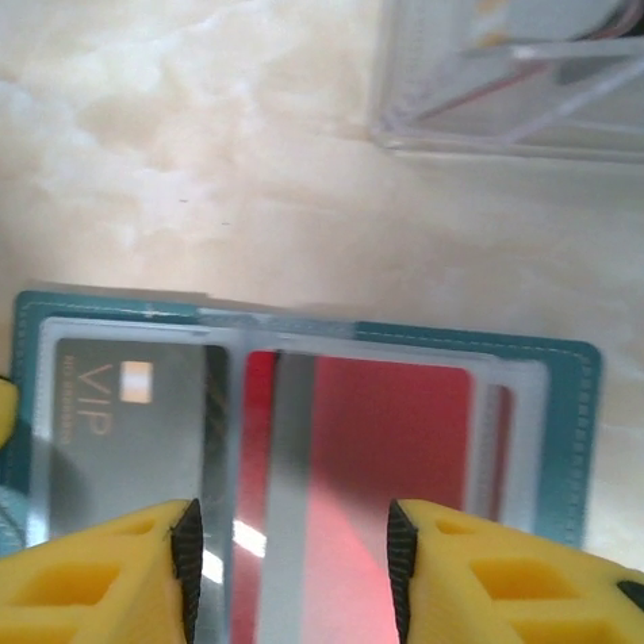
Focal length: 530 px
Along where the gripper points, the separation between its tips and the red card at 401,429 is 4 cm.
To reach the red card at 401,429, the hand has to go right.
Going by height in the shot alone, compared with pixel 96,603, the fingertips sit higher.
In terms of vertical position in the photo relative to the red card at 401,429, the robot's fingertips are further down.
